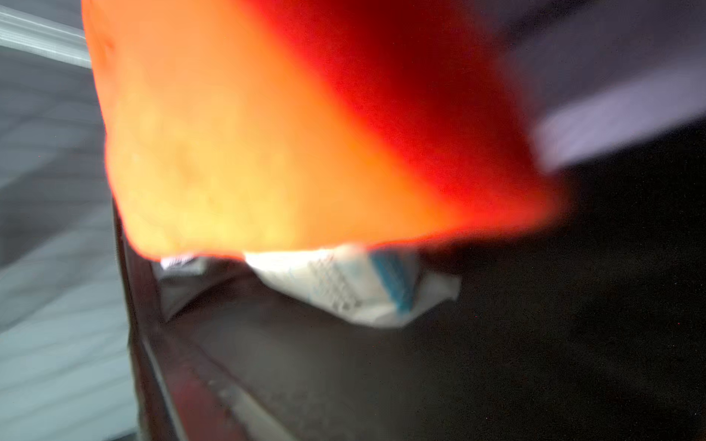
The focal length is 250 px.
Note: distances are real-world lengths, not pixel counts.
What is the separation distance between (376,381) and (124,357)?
2.609 ft

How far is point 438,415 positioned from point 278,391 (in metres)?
0.044

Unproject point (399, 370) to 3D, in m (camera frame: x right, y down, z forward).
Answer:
(0.013, 0.040, 0.073)

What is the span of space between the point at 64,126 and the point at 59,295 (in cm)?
35.6

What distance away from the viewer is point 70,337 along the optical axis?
1.707ft

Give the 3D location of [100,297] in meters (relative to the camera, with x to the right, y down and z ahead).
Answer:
(-0.584, 0.167, 0.557)

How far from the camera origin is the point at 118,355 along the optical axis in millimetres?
571

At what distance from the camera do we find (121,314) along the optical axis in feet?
1.898

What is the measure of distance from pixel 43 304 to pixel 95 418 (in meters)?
0.264

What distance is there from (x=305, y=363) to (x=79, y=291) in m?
0.757

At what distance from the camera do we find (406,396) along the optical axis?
0.069m

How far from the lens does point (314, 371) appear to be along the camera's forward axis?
0.251ft

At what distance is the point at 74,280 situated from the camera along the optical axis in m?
0.531

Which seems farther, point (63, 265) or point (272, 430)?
point (63, 265)

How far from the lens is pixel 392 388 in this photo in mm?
69

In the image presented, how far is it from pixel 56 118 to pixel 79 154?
8.2 centimetres

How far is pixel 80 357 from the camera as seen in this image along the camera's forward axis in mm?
529

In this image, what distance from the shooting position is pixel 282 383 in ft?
0.248

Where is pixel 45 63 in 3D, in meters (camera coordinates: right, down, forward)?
(-0.692, -0.332, 0.526)
